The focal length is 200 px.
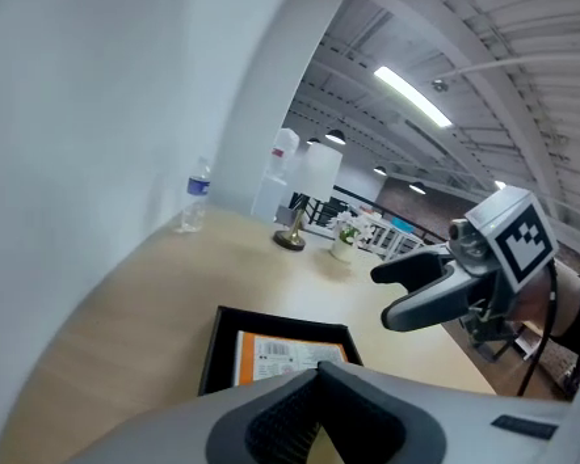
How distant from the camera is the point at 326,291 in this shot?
55.0 cm

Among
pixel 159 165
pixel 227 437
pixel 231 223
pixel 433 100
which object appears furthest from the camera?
pixel 433 100

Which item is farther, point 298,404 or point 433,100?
point 433,100

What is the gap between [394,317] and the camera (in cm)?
14.0

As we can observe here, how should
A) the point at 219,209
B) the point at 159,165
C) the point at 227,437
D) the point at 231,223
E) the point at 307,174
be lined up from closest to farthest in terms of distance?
1. the point at 227,437
2. the point at 159,165
3. the point at 307,174
4. the point at 231,223
5. the point at 219,209

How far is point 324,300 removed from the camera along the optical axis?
505mm

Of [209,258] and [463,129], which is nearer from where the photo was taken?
[209,258]

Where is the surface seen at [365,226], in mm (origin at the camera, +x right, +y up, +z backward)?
(306, 30, -777)

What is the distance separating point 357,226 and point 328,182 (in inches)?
8.55

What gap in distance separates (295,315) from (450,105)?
4.09 meters

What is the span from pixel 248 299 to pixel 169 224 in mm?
397

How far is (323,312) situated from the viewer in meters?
0.45

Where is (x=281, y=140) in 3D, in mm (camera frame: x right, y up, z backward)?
(-90, 853, -1831)

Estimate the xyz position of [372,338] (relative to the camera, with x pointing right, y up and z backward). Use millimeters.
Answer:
(197, -257, -406)

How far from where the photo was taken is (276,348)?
21.9cm

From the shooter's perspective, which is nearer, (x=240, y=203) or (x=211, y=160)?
(x=211, y=160)

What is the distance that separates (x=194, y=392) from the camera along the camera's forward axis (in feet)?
0.65

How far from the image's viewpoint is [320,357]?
22.0 centimetres

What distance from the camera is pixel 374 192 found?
5593 millimetres

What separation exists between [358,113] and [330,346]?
5640 millimetres

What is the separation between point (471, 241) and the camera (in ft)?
0.47

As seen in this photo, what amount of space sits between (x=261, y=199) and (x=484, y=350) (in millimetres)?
3998

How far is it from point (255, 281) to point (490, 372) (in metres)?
3.46
